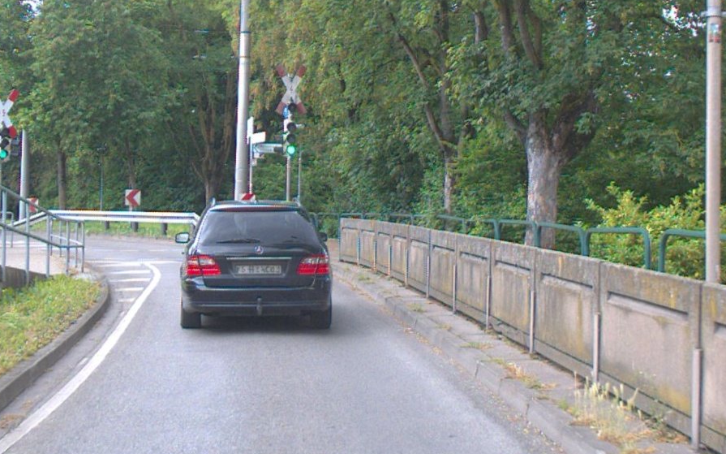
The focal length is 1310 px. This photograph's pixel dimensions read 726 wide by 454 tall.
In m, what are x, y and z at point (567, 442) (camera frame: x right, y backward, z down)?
(1.28, -8.31, 1.28)

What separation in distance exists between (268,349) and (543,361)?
3018 mm

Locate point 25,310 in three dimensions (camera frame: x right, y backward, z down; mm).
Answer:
(-3724, -14333, 877)

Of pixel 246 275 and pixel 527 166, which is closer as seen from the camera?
pixel 246 275

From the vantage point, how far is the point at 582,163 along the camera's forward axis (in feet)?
93.3

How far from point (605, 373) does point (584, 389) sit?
39.3 inches

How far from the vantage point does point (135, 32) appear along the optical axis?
4769 cm

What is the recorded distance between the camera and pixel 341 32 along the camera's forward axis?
121 feet

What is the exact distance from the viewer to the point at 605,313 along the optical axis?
9460 millimetres

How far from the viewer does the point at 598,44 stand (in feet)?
67.8

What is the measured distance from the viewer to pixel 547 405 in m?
9.00

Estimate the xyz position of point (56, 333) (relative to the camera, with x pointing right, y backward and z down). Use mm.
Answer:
(-3034, -12868, 1004)

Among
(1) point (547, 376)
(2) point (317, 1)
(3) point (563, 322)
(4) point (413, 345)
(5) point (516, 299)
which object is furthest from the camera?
(2) point (317, 1)

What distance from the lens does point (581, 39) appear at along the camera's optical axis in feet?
68.1

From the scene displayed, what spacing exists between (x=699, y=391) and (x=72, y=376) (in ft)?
17.9

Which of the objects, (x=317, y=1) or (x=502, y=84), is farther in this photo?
(x=317, y=1)

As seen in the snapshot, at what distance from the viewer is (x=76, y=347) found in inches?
510

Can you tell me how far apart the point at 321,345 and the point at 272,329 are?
161 centimetres

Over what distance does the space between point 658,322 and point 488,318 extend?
19.0ft

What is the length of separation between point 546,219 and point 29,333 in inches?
522

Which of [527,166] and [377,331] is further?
[527,166]

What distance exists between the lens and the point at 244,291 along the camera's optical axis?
14053 millimetres

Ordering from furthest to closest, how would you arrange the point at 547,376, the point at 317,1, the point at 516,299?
1. the point at 317,1
2. the point at 516,299
3. the point at 547,376
